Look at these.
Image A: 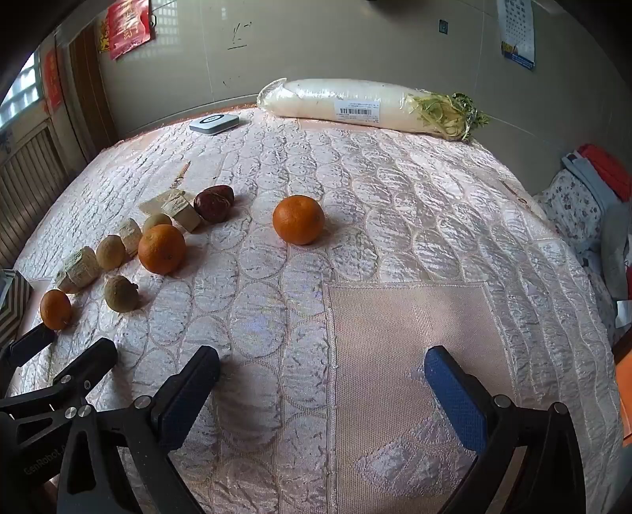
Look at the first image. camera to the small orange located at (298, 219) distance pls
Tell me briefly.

13.9 cm.

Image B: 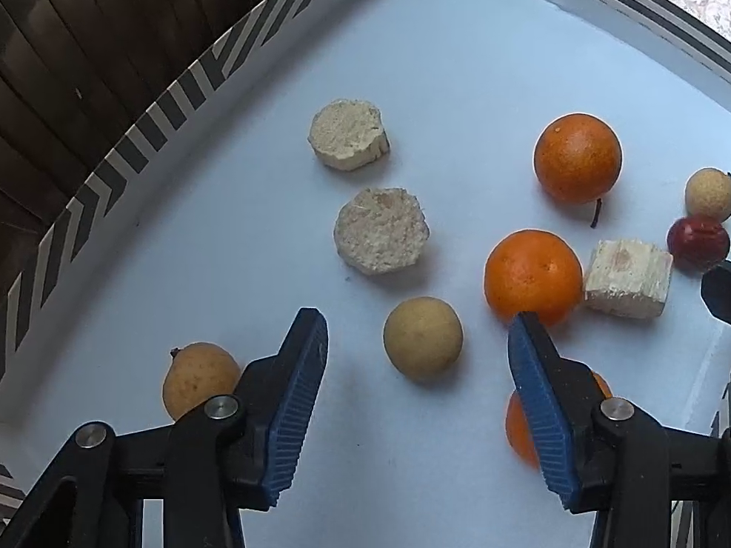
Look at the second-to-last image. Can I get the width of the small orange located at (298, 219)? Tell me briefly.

Best guess: 3.3 cm.

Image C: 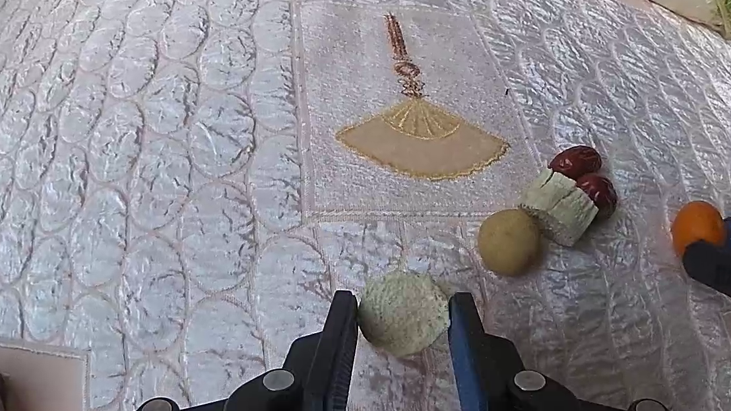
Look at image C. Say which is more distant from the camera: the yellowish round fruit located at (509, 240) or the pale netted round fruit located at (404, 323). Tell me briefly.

My answer is the yellowish round fruit.

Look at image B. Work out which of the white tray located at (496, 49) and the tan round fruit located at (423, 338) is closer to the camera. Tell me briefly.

The nearer one is the tan round fruit.

